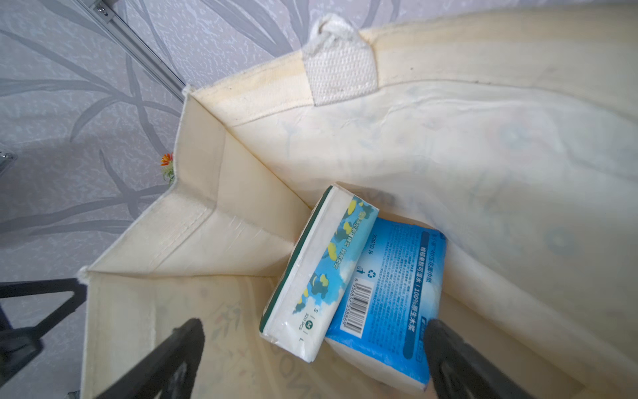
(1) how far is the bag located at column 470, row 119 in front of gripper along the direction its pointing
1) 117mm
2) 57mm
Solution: 2
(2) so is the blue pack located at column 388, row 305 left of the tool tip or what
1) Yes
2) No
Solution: 2
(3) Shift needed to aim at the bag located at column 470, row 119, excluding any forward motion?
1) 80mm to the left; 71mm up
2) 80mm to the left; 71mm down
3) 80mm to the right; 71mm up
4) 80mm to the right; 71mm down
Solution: 3
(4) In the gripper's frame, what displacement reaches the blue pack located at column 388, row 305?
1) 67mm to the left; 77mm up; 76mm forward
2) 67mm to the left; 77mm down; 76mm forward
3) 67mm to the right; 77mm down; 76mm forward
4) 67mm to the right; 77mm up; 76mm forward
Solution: 3
